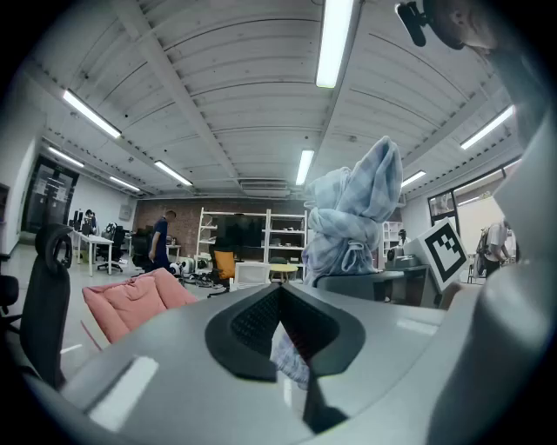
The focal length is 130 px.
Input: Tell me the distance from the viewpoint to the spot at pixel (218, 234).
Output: Around 344cm
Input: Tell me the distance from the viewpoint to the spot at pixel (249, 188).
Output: Around 374cm
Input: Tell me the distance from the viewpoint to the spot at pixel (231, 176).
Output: Around 325cm
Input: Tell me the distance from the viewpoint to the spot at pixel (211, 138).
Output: Around 200cm
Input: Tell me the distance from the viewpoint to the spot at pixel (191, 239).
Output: Around 402cm
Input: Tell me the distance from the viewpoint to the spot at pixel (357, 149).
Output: Around 224cm
